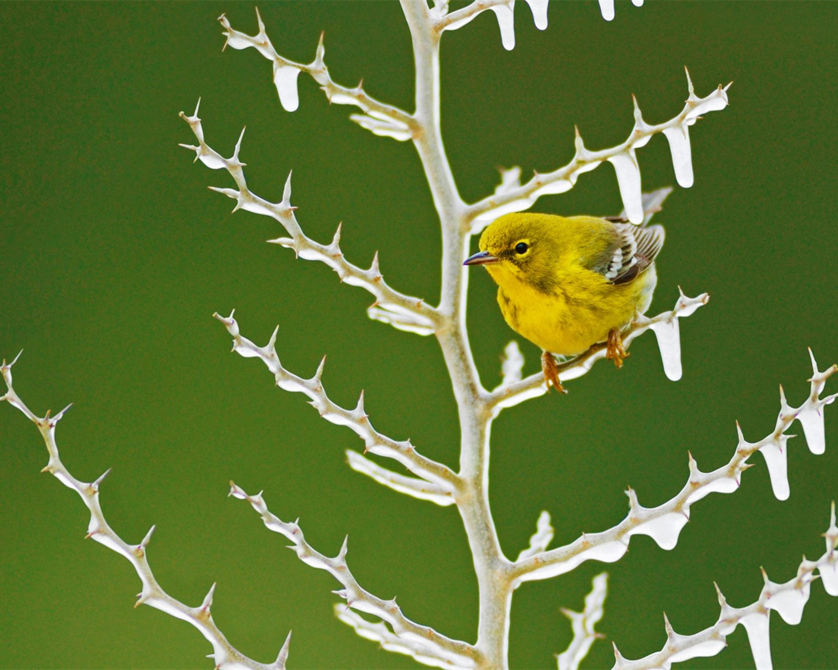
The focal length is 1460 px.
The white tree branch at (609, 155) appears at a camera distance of 406 mm.
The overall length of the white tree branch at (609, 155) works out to 78 mm.
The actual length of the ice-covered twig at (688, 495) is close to 99 mm.
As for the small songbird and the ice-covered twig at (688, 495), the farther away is the small songbird.
